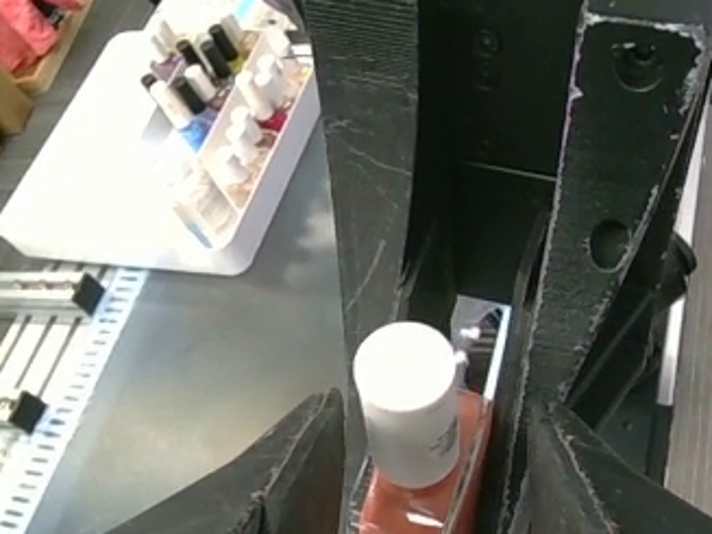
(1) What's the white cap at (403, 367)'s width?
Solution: 1.4 cm
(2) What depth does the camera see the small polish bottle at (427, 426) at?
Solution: 13.2 cm
